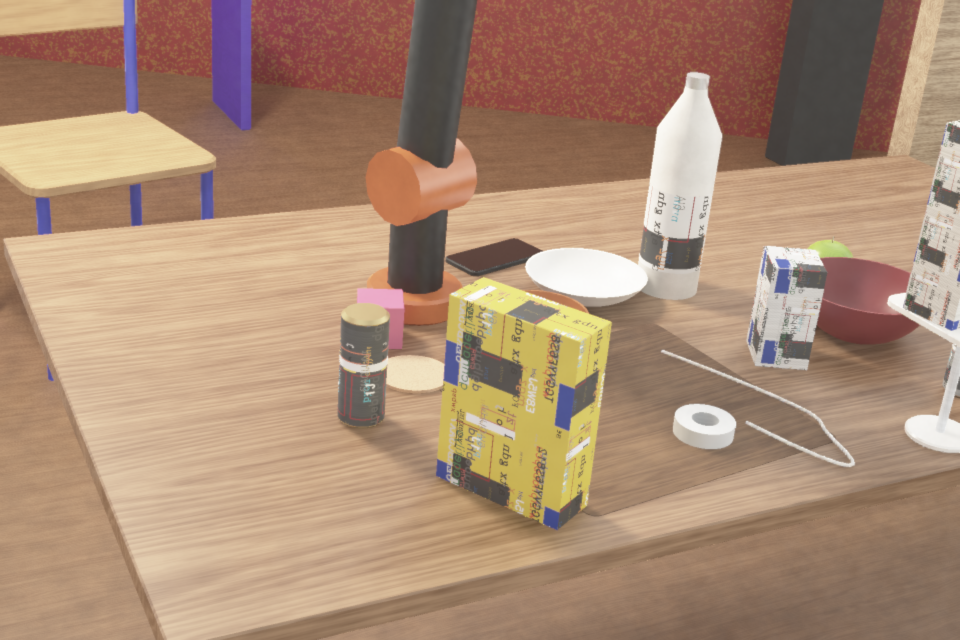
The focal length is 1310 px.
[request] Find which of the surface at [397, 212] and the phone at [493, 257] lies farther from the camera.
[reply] The phone at [493, 257]
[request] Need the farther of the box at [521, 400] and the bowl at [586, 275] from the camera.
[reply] The bowl
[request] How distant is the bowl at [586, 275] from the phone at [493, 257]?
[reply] 0.14m
